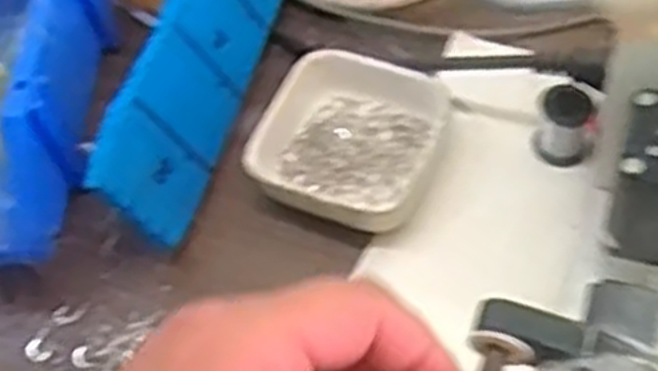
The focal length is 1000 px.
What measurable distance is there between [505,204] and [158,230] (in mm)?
163

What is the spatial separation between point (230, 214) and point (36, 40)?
12.1 centimetres

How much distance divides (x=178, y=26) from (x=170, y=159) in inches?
2.53

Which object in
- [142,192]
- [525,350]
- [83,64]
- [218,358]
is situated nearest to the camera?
[218,358]

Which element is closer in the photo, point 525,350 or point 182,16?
point 525,350

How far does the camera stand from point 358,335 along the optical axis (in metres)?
0.266

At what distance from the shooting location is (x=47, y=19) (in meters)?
0.486

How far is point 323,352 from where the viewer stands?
26.2 centimetres

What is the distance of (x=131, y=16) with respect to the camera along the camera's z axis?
576mm

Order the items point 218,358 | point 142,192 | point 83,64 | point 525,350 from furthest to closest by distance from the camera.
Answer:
point 83,64 > point 142,192 > point 525,350 > point 218,358

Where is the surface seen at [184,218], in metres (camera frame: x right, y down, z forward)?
(-0.069, 0.015, 0.491)

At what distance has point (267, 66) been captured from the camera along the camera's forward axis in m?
0.545

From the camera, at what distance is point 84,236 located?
50.7cm

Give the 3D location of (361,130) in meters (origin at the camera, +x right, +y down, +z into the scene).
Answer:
(0.016, -0.028, 0.505)

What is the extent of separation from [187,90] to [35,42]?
0.235ft

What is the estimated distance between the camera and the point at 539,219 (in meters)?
0.474

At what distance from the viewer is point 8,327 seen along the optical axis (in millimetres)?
488

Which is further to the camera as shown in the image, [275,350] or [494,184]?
[494,184]

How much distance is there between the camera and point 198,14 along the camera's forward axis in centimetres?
49.8

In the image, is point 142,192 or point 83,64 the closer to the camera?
point 142,192

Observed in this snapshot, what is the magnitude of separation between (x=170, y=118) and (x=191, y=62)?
3.1cm

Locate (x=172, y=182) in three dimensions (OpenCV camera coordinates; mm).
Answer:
(-73, -2, 483)

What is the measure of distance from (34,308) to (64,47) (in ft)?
0.408
